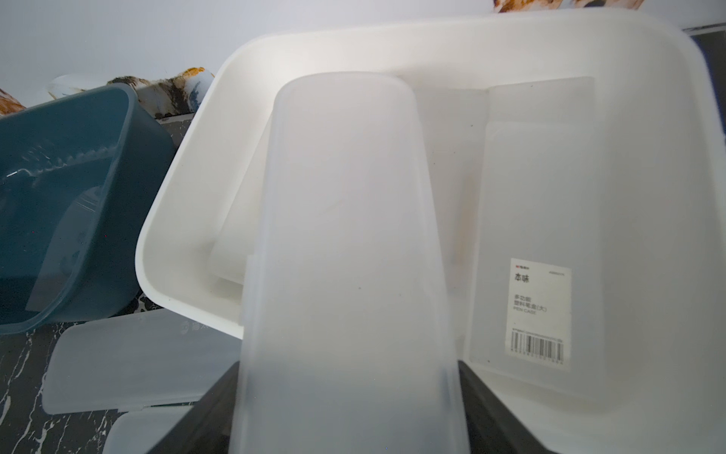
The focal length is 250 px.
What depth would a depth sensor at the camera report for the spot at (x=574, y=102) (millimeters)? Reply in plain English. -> 186 mm.
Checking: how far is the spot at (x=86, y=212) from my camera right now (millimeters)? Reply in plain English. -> Its depth is about 338 mm.
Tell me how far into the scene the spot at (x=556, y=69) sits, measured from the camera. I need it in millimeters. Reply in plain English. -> Depth: 191 mm.
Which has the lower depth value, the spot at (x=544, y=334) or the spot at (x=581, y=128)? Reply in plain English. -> The spot at (x=544, y=334), I think.
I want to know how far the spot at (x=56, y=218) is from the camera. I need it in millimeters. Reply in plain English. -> Looks like 350 mm.
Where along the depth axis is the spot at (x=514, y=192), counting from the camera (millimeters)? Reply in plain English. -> Around 178 mm.
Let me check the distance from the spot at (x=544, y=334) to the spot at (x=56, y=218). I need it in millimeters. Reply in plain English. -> Approximately 559 mm.
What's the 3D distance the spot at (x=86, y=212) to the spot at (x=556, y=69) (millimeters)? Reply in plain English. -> 537 mm
